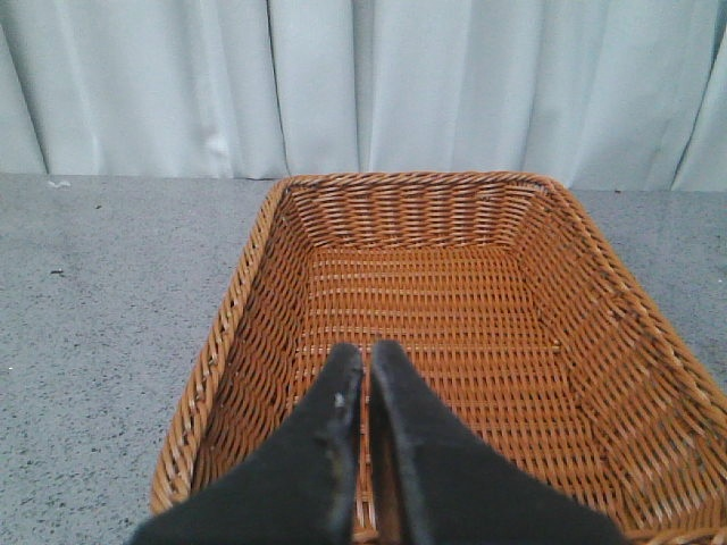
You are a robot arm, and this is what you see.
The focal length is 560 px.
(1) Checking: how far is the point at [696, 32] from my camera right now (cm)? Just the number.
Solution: 52
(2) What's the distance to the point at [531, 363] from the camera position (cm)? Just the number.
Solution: 35
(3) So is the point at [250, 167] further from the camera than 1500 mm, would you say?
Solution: no
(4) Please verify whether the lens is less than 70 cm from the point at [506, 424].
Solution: yes
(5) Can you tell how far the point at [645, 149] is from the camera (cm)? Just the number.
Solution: 59
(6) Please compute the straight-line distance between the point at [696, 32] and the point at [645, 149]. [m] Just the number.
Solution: 0.12
